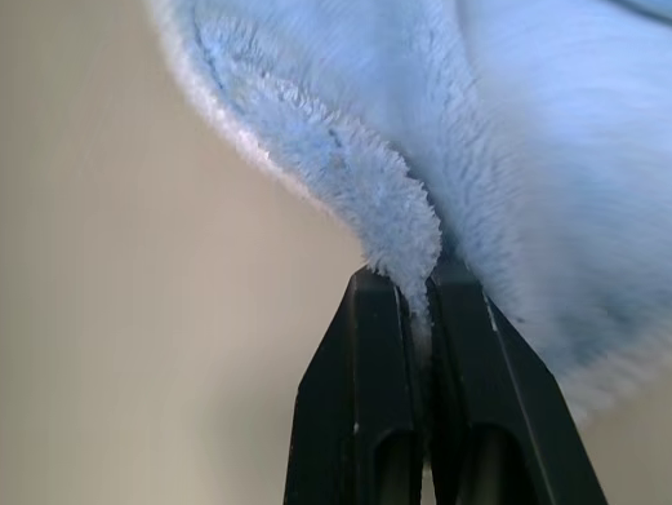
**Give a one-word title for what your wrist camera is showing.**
Grasp

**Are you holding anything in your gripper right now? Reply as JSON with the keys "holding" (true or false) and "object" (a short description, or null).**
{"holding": true, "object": "light blue fuzzy cloth"}

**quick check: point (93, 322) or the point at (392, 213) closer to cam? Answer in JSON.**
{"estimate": "point at (392, 213)"}

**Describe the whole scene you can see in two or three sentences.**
Two black gripper fingers reach up from the bottom of the view and pinch a fold of soft, light blue plush fabric. The fabric fills much of the upper right and has a paler edge. Behind it is a plain beige surface with no other distinct objects on it.

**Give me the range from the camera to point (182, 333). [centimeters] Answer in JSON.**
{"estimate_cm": 10.5}

